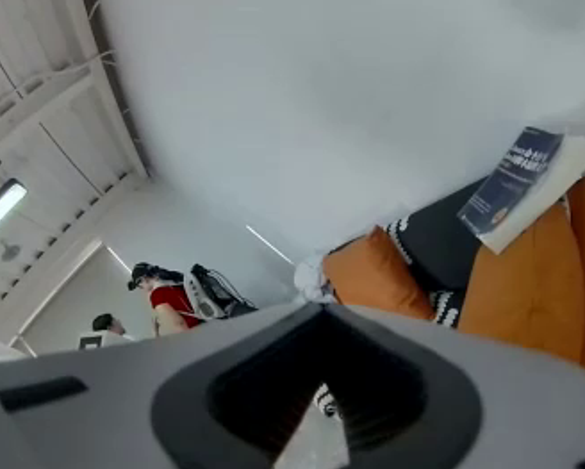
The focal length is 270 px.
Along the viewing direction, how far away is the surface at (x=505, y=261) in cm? around 32.0 cm
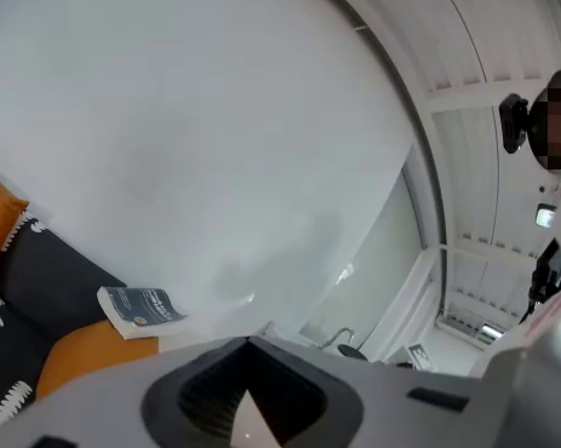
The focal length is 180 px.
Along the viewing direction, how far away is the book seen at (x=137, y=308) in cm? around 32.7 cm
